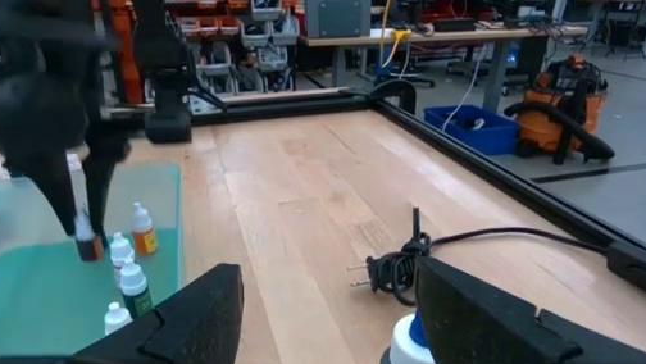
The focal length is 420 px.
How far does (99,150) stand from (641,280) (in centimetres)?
43.0

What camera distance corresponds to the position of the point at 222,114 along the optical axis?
699 millimetres

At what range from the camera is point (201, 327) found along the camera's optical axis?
0.067m

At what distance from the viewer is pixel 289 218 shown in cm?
42.1

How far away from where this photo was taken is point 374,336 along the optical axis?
280 millimetres

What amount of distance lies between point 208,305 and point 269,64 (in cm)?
228.0

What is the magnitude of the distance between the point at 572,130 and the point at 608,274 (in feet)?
7.665

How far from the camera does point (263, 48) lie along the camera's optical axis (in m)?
2.221

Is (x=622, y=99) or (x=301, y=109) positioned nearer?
(x=301, y=109)

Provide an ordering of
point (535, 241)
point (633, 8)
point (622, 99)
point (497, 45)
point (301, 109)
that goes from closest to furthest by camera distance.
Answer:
point (535, 241) → point (301, 109) → point (497, 45) → point (622, 99) → point (633, 8)

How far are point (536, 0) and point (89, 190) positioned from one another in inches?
162.08

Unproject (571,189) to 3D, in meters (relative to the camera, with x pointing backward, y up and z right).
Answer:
(-2.166, -0.038, 1.234)

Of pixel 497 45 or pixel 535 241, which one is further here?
pixel 497 45

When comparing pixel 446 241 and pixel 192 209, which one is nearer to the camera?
pixel 446 241

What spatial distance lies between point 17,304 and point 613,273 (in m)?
0.490

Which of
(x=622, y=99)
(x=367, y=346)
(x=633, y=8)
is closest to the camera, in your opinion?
(x=367, y=346)

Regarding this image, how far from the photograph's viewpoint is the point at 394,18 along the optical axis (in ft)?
9.035

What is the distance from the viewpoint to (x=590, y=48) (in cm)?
476.5

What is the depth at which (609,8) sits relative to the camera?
175.07 inches

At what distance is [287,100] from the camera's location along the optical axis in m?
0.766

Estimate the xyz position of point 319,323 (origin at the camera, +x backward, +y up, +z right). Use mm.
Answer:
(-287, -99, -3)

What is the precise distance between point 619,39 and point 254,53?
13.827ft

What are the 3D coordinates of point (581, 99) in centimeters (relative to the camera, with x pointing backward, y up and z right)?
(-234.5, 43.9, 137.6)
